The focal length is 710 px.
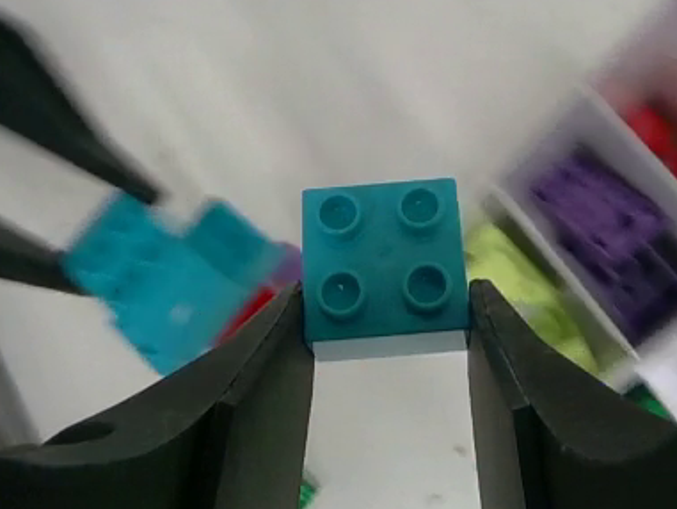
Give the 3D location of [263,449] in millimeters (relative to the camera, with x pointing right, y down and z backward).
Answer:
(-10, 26, -98)

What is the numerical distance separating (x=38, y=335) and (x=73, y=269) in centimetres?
24.7

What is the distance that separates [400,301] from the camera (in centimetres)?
13.7

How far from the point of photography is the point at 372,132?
40.6cm

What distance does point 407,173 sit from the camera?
1.298 feet

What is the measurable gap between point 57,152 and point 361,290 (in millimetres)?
127

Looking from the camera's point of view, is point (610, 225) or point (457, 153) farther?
point (457, 153)

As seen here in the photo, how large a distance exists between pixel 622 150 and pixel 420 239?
16.7 centimetres

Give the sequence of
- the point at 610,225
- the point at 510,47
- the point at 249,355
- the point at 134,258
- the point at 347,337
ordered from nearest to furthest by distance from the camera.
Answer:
the point at 249,355 → the point at 347,337 → the point at 134,258 → the point at 610,225 → the point at 510,47

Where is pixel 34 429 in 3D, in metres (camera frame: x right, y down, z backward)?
(-0.183, 0.106, -0.456)

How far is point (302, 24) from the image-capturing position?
0.43m

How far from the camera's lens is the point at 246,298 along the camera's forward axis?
24.9 cm

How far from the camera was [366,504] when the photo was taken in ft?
1.24

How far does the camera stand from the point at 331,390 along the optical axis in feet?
1.29

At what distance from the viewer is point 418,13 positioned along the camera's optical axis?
0.41 metres

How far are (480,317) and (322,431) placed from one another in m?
0.29

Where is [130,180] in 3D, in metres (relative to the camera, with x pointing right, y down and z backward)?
(-0.068, -0.025, -0.238)

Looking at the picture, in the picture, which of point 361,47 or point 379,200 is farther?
point 361,47

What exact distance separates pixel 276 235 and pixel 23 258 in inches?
7.80

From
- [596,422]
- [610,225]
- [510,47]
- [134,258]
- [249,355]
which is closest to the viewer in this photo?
[596,422]

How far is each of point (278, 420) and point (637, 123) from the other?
0.28m

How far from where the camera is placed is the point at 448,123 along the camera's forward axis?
39.1cm

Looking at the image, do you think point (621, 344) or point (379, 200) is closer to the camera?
point (379, 200)
